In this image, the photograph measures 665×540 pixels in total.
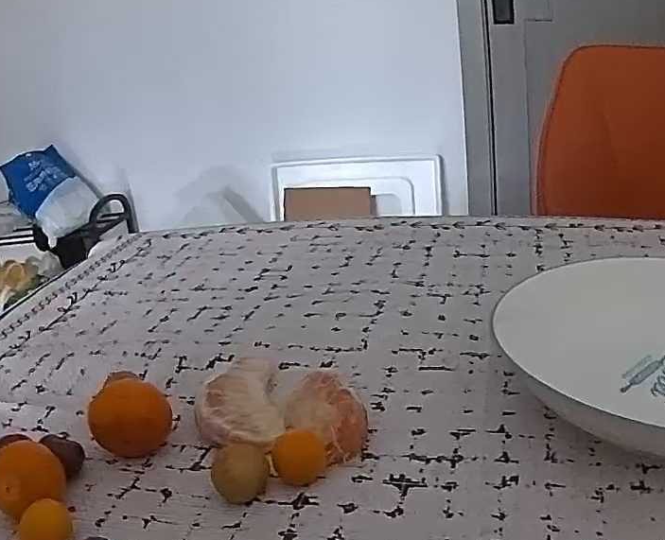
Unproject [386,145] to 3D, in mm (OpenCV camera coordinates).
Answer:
(143, -338, 1884)

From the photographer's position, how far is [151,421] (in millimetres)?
338

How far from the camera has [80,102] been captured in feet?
6.717

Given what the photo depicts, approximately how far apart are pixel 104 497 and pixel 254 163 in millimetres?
1728

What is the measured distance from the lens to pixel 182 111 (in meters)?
1.987

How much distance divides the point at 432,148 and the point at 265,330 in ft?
4.847

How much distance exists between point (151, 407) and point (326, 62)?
1.632 meters

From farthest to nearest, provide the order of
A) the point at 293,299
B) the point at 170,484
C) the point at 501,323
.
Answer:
1. the point at 293,299
2. the point at 501,323
3. the point at 170,484

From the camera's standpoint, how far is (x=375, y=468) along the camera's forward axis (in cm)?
31.8

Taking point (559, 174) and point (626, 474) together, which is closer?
point (626, 474)

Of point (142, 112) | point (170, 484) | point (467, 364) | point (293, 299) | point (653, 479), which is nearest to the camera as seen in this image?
point (653, 479)

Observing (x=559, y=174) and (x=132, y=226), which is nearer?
(x=559, y=174)

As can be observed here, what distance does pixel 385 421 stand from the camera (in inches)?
13.98

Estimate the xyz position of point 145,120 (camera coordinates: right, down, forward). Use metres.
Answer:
(-0.551, -0.454, 2.025)

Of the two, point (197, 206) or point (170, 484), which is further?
point (197, 206)

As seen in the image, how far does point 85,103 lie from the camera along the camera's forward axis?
2047 mm

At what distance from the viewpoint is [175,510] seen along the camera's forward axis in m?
0.304

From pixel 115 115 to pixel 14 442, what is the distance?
1.884 m

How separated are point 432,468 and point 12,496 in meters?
0.197

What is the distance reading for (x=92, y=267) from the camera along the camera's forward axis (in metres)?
0.652

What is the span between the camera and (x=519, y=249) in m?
0.556

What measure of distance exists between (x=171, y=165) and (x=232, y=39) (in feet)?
1.378

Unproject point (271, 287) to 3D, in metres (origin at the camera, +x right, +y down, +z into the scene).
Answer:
(-0.047, 0.013, 0.545)
